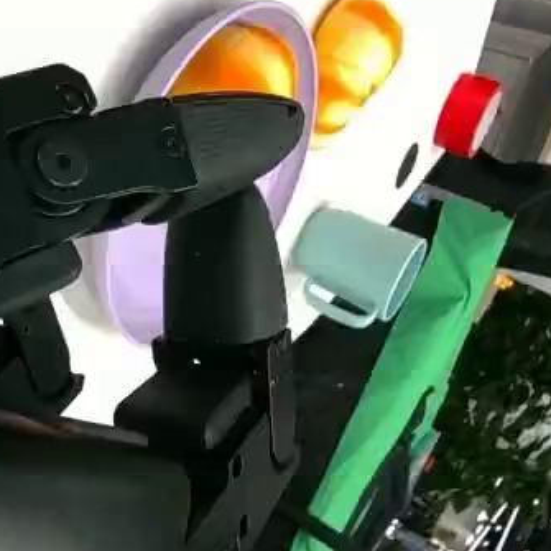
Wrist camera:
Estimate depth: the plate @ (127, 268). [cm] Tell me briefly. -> Along the camera's viewing axis, the plate @ (127, 268) is 34.8 cm out.
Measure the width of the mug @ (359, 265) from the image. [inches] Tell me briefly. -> The width across the mug @ (359, 265) works out to 4.4 in.
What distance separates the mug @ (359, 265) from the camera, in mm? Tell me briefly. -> The z-distance from the camera to the mug @ (359, 265) is 550 mm.
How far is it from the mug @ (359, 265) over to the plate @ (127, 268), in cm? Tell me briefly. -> The Euclidean distance from the mug @ (359, 265) to the plate @ (127, 268) measures 26.7 cm.
